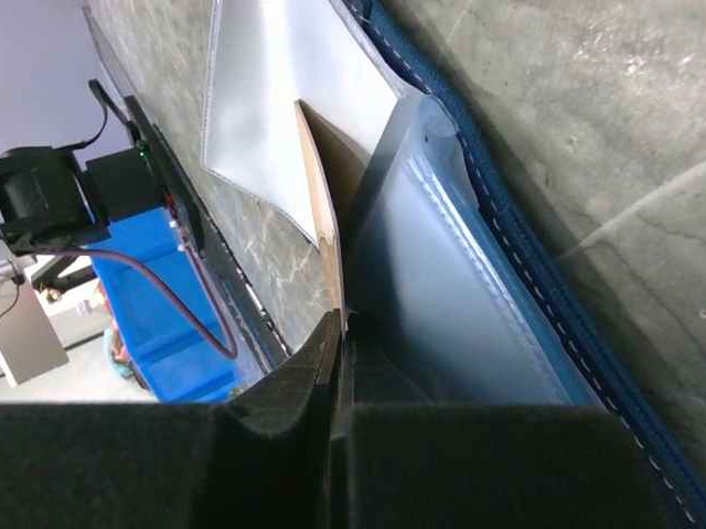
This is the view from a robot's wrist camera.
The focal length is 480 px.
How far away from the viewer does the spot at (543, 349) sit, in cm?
8.2 cm.
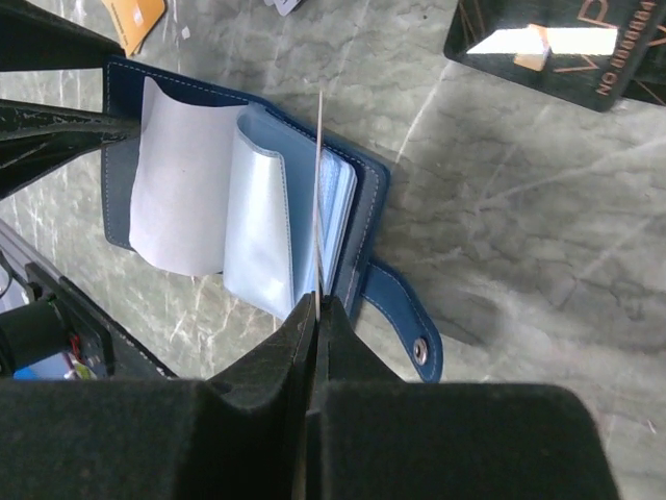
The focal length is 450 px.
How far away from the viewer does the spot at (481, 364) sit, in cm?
17.3 cm.
